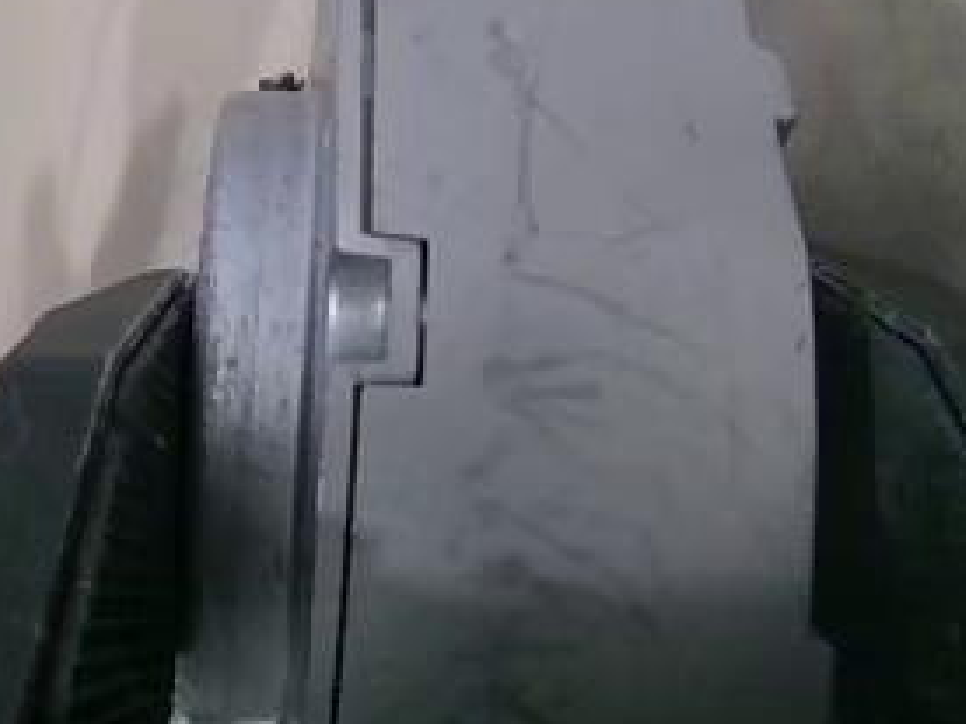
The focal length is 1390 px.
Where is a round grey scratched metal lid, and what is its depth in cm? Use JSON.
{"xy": [505, 673], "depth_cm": 7.4}
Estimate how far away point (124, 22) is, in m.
0.33
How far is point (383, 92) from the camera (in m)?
0.08
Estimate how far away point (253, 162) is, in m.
0.09
